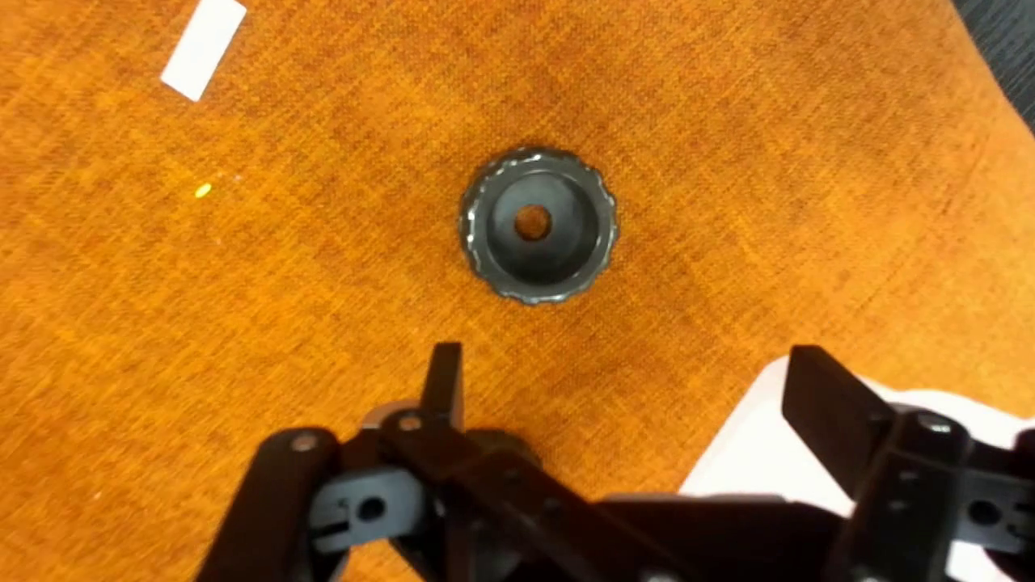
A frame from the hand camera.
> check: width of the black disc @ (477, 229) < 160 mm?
Yes
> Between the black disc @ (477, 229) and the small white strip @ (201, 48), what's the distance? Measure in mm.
They're about 117 mm apart.
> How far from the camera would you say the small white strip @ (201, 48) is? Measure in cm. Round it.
Depth: 21 cm.
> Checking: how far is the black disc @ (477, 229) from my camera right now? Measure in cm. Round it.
The depth is 23 cm.
